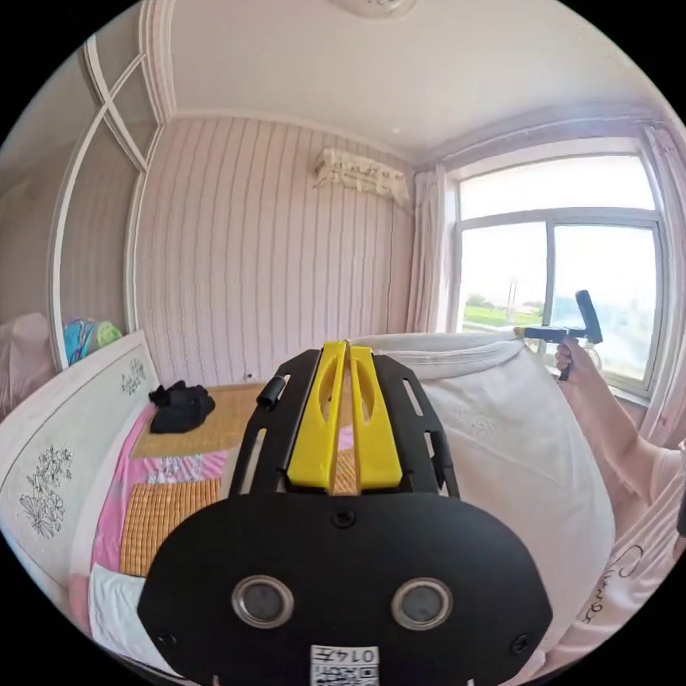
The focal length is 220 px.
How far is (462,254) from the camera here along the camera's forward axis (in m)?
2.137

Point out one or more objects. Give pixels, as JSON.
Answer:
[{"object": "white long sleeve", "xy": [516, 446]}, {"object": "white headboard", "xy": [55, 446]}, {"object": "person", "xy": [652, 509]}]

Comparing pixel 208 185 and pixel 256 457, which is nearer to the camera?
pixel 256 457

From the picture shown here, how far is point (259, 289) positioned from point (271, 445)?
71.27 inches

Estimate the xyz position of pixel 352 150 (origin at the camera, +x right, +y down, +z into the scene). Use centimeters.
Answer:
(7.5, -191.1, 172.9)

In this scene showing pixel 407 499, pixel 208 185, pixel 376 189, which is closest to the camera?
pixel 407 499

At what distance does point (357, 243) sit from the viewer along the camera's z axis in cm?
201.0

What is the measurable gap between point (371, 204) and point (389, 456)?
7.830ft

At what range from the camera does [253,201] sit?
149.8cm

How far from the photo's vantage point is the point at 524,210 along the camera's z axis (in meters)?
1.449

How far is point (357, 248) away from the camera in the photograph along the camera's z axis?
202.3 cm

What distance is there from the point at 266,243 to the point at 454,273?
1.947 meters

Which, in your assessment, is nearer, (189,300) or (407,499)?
(407,499)

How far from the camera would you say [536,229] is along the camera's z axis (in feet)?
4.592

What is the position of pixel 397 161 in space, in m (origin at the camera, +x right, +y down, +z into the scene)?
(0.589, -2.043, 1.975)

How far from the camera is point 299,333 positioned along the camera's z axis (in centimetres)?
194.3

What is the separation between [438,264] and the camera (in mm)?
2122

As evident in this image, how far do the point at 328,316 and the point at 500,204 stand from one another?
2101mm
